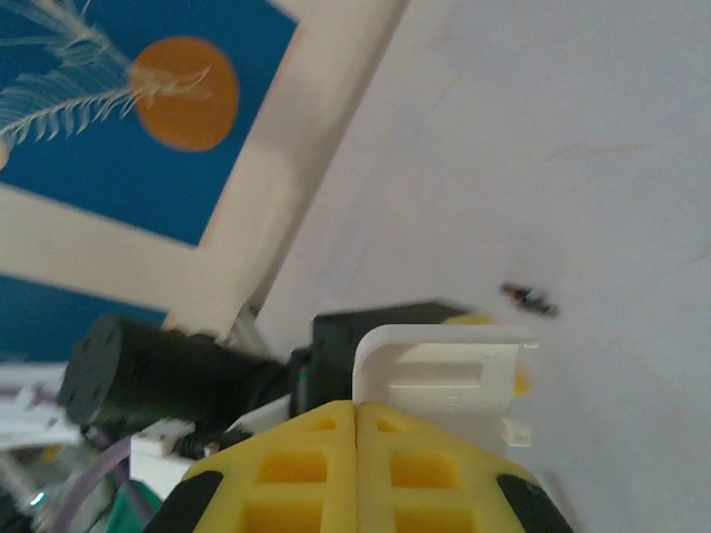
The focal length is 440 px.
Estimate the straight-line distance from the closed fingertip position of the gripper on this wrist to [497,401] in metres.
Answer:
0.039

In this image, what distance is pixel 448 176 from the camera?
1.724ft

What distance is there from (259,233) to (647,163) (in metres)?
0.613

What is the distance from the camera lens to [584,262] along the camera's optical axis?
36.9 centimetres

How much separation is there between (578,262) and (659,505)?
0.603 feet

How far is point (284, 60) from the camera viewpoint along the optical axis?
2.356 feet

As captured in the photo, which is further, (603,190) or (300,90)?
(300,90)

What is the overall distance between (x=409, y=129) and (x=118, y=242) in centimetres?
48.1

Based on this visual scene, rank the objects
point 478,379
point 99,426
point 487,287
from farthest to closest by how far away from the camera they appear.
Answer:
1. point 487,287
2. point 99,426
3. point 478,379

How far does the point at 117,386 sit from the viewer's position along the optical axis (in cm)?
19.8

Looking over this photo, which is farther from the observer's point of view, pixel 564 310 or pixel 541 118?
pixel 541 118

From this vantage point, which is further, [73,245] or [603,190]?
[73,245]

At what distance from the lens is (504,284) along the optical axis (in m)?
0.415

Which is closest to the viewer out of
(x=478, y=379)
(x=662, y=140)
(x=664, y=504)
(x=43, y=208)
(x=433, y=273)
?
(x=478, y=379)

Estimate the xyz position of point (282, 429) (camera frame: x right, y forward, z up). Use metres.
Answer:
(-0.012, 0.077, -0.029)

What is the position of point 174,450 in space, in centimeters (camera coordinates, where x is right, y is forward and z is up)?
(-6.6, 16.0, -6.8)

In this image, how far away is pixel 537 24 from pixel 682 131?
0.229 meters

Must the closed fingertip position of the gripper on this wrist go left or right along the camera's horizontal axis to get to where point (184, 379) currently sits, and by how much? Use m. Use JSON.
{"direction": "left", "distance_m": 0.087}

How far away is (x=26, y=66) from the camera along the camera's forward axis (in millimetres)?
554

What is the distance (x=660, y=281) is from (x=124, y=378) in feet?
1.174

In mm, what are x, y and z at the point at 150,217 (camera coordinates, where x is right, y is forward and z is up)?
(-325, 696, 79)

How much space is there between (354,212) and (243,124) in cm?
25.0

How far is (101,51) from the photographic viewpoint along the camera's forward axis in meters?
0.589

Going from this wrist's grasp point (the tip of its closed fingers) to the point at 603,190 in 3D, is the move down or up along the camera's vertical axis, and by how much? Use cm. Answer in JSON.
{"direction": "up", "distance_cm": 10.0}

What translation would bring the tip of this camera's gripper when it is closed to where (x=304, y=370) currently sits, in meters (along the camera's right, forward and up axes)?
(-0.023, 0.104, -0.013)

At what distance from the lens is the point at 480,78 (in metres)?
0.533

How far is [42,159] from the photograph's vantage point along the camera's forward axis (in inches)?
23.48
